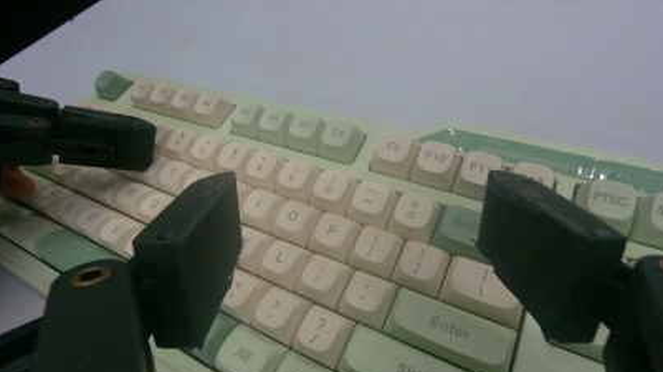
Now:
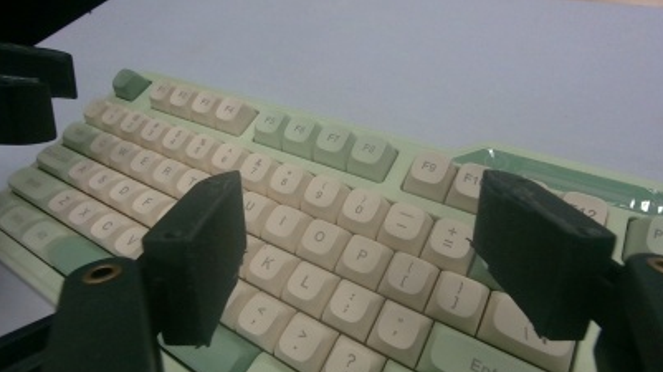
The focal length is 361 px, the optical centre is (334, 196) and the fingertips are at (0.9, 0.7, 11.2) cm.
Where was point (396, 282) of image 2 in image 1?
[363, 253]
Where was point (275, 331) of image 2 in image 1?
[251, 303]
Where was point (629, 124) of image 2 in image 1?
[585, 105]
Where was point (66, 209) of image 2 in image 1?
[52, 203]
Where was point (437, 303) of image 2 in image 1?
[401, 269]
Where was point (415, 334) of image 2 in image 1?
[380, 298]
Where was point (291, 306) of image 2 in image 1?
[267, 281]
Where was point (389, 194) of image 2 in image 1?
[357, 174]
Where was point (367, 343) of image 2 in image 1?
[338, 309]
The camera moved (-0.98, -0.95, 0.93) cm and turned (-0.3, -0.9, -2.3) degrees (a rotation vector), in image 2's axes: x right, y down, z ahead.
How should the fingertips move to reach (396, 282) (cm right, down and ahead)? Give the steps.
Same point in image 1: (363, 253)
Lens distortion: small
Corrected for the turn = (363, 253) rotated by (0.3, 0.9, 2.3) degrees = (366, 252)
Disparity in x = 366 − 396 = -30 px
Pixels from centre = 366 − 334 = 32 px
Depth = (focal length × move right − pixels from centre × move ahead) / disparity = (361 × (-0.98) − 32 × 0.93) / (-30) = (-353.78 − 29.76) / (-30) = -383.54 / (-30) = 12.8 cm
Right of the camera = (x − centre x) × depth / focal length = (396 − 334) × 12.8 / 361 = 2.2 cm
Down from the camera = (y − centre y) × depth / focal length = (282 − 196) × 12.8 / 361 = 3.0 cm
From the fingertips = (right, down, depth) − fingertips = (2.2, 3.0, 12.8) − (0.9, 0.7, 11.2) = (1.3, 2.3, 1.6) cm
Is that point where the fingertips would close? no
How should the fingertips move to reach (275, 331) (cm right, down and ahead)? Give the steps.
Same point in image 1: (251, 303)
Lens distortion: small
Corrected for the turn = (251, 303) rotated by (0.3, 0.9, 2.3) degrees = (253, 297)
Disparity in y = 297 − 331 = -34 px
Pixels from centre = 297 − 196 = 101 px
Depth = (focal length × move down − pixels from centre × move ahead) / disparity = (361 × (-0.95) − 101 × 0.93) / (-34) = (-342.95 − 93.93) / (-34) = -436.88 / (-34) = 12.8 cm
Right of the camera = (x − centre x) × depth / focal length = (275 − 334) × 12.8 / 361 = -2.1 cm
Down from the camera = (y − centre y) × depth / focal length = (331 − 196) × 12.8 / 361 = 4.8 cm
From the fingertips = (right, down, depth) − fingertips = (-2.1, 4.8, 12.8) − (0.9, 0.7, 11.2) = (-3.0, 4.1, 1.6) cm
Is that point where the fingertips would close? no
